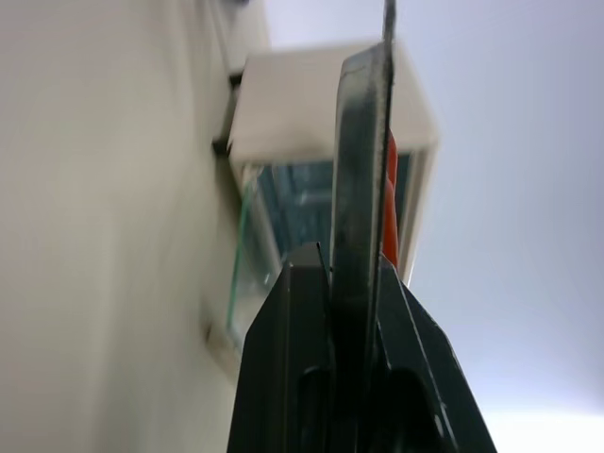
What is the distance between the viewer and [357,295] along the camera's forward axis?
0.061 metres

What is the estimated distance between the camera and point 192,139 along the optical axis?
9.04 inches

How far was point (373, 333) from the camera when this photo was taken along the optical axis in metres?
0.060

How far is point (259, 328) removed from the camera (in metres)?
0.064

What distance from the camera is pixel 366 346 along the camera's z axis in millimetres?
60

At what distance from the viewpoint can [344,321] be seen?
62 mm

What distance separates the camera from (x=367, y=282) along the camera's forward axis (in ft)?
0.198

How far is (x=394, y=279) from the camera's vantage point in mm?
72
